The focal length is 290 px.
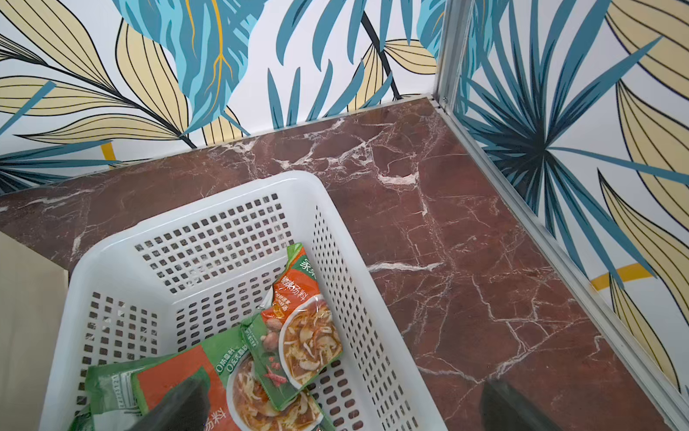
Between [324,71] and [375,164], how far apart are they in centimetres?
20.7

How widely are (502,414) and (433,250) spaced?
0.320 m

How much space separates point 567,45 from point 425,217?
25.2 centimetres

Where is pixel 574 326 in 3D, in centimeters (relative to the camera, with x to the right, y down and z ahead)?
(25.4, 11.4, 32.1)

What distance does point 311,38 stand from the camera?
1.722ft

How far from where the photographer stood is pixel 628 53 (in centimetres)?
29.8

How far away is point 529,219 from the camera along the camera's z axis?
17.80 inches

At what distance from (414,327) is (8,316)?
43.1 centimetres

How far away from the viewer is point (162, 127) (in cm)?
55.9

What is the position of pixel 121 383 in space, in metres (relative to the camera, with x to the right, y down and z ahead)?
(-0.191, 0.134, 0.242)

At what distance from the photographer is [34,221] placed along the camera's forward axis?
48.8 cm

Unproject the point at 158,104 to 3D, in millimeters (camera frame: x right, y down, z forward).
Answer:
(-337, -185, 533)

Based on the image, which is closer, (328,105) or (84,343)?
(84,343)

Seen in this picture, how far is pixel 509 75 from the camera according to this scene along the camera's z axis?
46.4cm

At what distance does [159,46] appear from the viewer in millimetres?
476

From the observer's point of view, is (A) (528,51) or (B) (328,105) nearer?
(A) (528,51)

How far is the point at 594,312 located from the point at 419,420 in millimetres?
276

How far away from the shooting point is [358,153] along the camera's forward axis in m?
0.523

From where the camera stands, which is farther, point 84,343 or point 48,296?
point 48,296

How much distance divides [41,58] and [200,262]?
40.6cm

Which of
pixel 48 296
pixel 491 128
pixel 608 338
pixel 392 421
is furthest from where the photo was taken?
pixel 491 128

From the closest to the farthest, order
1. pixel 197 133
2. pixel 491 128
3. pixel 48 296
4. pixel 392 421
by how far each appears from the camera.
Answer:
pixel 392 421 → pixel 48 296 → pixel 491 128 → pixel 197 133

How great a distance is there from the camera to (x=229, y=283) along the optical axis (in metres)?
0.375
